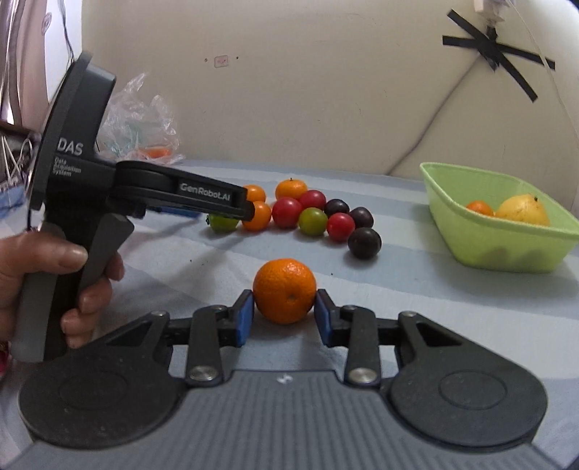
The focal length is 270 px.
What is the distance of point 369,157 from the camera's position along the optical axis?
0.453 meters

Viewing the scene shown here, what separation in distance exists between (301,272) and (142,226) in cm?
23.7

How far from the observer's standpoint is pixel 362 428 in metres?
0.040

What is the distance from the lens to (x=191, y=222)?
0.292m

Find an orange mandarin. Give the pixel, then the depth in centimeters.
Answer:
[284,289], 13.0 centimeters

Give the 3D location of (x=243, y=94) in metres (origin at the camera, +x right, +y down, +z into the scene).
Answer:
(-0.080, -0.273, 0.476)

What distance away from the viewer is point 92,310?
4.75 inches

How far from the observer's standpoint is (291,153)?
504 mm

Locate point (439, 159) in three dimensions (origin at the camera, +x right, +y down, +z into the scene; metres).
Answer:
(0.268, -0.128, 0.401)

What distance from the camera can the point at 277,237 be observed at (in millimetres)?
255

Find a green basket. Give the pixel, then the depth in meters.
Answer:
(452, 203), 0.179 meters

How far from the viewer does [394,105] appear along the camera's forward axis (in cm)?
38.8

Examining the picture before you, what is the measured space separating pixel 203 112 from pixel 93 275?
1.626 ft

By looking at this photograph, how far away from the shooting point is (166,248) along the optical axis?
246mm

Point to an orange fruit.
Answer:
(480,209)

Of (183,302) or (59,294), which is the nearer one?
(59,294)

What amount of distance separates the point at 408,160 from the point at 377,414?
46.1 centimetres

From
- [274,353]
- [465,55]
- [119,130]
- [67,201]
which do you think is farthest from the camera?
[119,130]

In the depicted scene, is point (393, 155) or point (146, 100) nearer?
point (393, 155)

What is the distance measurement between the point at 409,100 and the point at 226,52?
1.169ft

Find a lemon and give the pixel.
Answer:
[523, 210]
